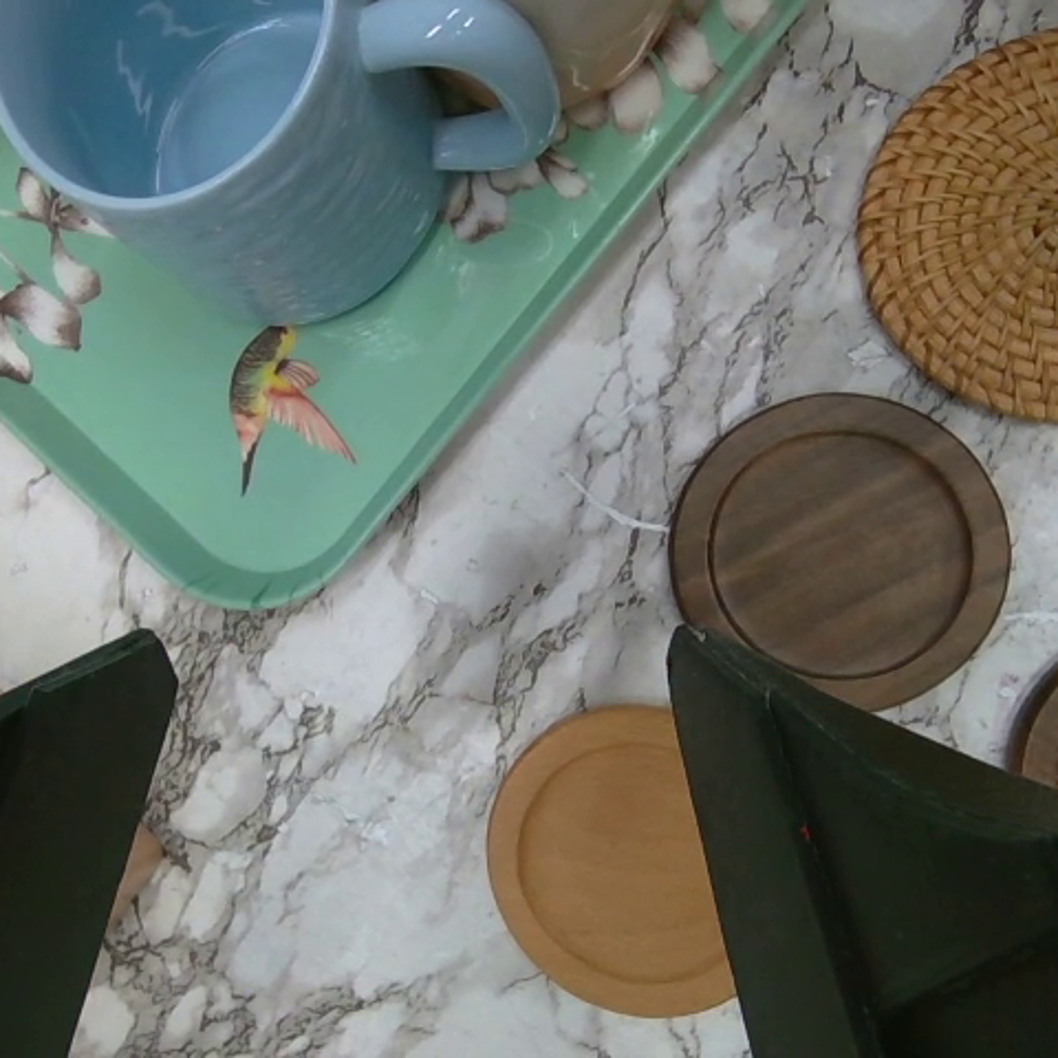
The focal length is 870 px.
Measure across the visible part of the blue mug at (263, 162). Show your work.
Real size ≈ 12.5 cm
Edges: (27, 162), (523, 162)
Apparent size = 523 - 27 = 496 px
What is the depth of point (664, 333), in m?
0.257
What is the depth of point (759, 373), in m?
0.251
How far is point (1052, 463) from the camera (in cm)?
23.4
